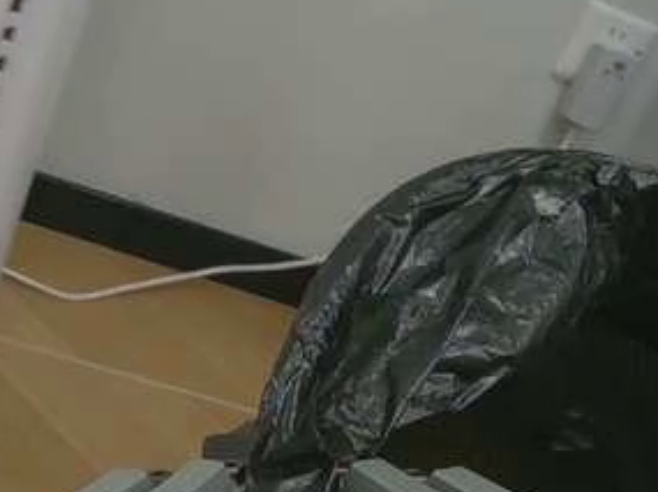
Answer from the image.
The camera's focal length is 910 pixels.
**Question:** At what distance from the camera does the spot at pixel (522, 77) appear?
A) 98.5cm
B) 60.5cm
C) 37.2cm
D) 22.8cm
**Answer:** A

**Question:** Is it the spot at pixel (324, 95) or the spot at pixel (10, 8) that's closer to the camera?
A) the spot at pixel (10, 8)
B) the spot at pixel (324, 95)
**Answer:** A

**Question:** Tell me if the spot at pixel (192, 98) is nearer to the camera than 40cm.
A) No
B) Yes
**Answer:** A

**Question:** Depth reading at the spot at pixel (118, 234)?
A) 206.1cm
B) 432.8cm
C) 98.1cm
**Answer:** C

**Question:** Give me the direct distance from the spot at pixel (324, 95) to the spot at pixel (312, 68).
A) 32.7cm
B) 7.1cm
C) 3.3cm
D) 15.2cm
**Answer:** C

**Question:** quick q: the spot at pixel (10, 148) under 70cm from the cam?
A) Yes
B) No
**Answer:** A

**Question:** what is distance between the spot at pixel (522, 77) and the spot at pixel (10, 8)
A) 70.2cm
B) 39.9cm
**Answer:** A

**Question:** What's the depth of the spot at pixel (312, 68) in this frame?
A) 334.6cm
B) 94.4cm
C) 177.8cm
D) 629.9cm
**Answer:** B

